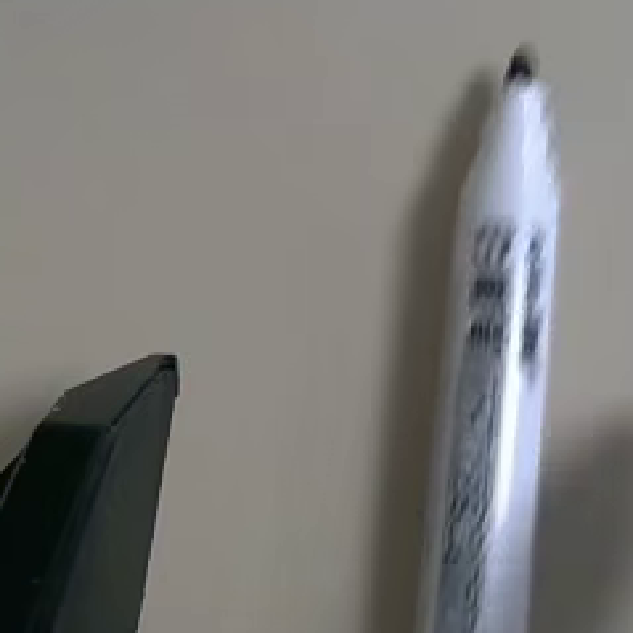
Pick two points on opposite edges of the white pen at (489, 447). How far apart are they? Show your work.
Actual size ≈ 1.4 cm
Opposite edges: (435, 442), (540, 452)
Size in pixels = sqrt((540 - 435)^2 + (452 - 442)^2) = 105 px
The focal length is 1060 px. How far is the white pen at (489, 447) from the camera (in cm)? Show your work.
Distance from the camera = focal length * actual size / size in pixels = 1060 * 1.4 / 105 = 14.1 cm
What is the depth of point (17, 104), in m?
0.154
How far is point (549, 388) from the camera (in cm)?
14.4
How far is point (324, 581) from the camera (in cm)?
14.4
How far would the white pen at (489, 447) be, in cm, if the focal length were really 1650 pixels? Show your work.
Distance from the camera = focal length * actual size / size in pixels = 1650 * 1.4 / 105 = 22.0 cm
